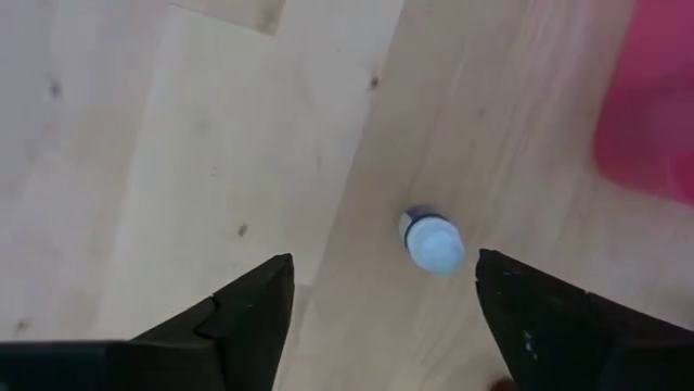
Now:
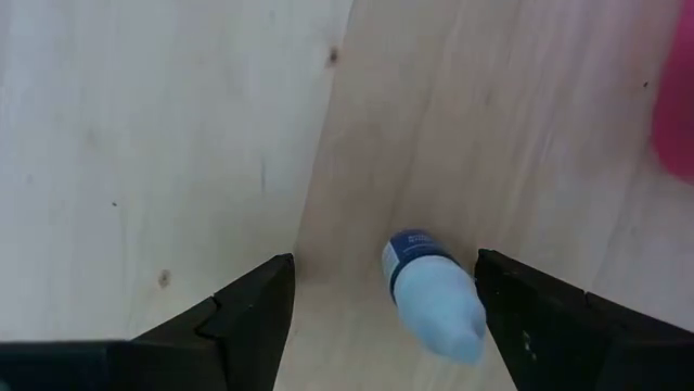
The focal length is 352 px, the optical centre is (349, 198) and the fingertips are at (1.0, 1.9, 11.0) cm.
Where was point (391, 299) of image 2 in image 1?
[405, 248]
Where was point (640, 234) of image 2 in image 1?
[583, 222]
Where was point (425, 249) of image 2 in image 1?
[429, 214]
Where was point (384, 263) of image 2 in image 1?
[400, 225]
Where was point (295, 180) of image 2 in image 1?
[340, 167]
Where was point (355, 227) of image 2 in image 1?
[380, 200]
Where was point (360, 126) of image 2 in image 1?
[390, 129]
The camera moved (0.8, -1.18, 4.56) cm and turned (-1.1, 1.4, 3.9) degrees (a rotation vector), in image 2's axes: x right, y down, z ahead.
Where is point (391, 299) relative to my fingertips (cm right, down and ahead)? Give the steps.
Same point in image 1: (405, 248)
Lens distortion: small
Corrected for the turn = (405, 248) rotated by (1.1, -1.4, -3.9) degrees = (399, 237)
Parallax in y = 237 - 299 = -62 px
Pixels from centre = 237 - 198 = 39 px
Depth = (focal length · move down - pixels from centre · move ahead) / parallax = (352 · (-1.18) - 39 · 4.56) / (-62) = (-415.36 - 177.84) / (-62) = -593.2 / (-62) = 9.6 cm
Right of the camera = (x - centre x) · depth / focal length = (391 - 349) · 9.6 / 352 = 1.1 cm
Down from the camera = (y - centre y) · depth / focal length = (299 - 198) · 9.6 / 352 = 2.8 cm
Offset = (right, down, depth) - fingertips = (1.1, 2.8, 9.6) - (1.0, 1.9, 11.0) = (0.1, 0.9, -1.4) cm
Between the fingers? yes
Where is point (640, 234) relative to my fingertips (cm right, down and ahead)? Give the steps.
Same point in image 1: (583, 222)
Lens distortion: small
Corrected for the turn = (583, 222) rotated by (1.1, -1.4, -3.9) degrees = (571, 199)
Parallax in x = 571 - 640 = -69 px
Pixels from centre = 571 - 349 = 222 px
Depth = (focal length · move right - pixels from centre · move ahead) / parallax = (352 · 0.8 - 222 · 4.56) / (-69) = (281.6 - 1012.32) / (-69) = -730.72 / (-69) = 10.6 cm
Right of the camera = (x - centre x) · depth / focal length = (640 - 349) · 10.6 / 352 = 8.8 cm
Down from the camera = (y - centre y) · depth / focal length = (234 - 198) · 10.6 / 352 = 1.1 cm
Offset = (right, down, depth) - fingertips = (8.8, 1.1, 10.6) - (1.0, 1.9, 11.0) = (7.8, -0.8, -0.4) cm
Between the fingers? no
